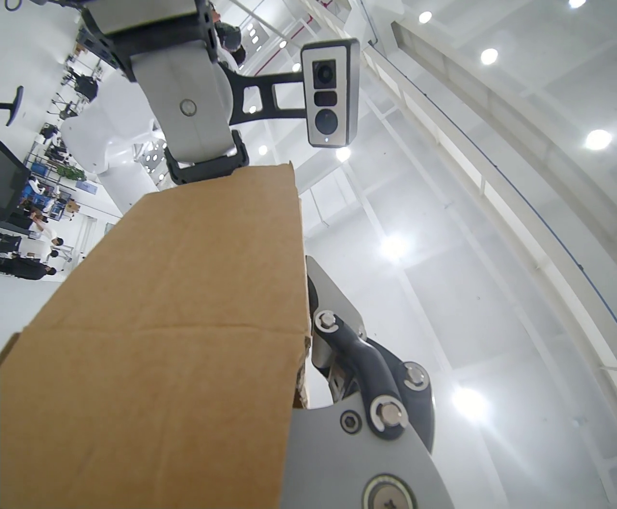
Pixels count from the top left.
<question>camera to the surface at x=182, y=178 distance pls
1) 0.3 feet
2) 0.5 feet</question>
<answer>2</answer>
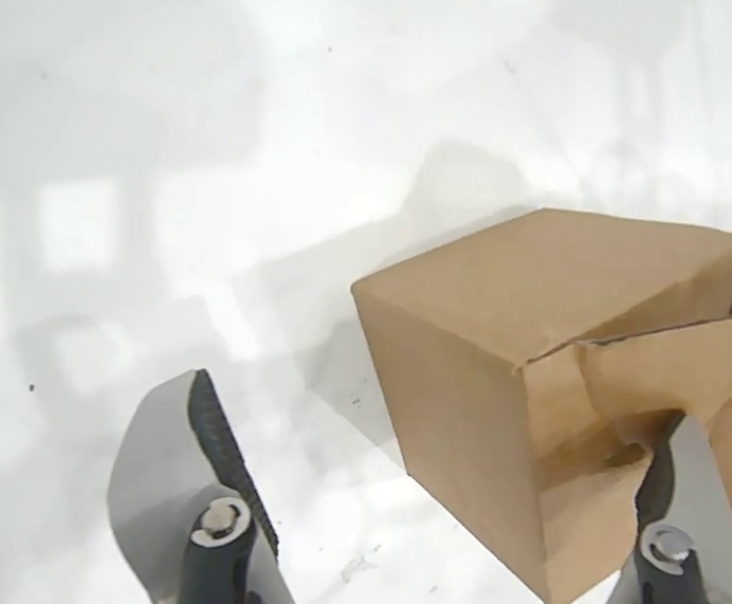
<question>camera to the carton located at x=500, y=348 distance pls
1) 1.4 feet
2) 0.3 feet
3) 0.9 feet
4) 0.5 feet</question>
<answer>2</answer>
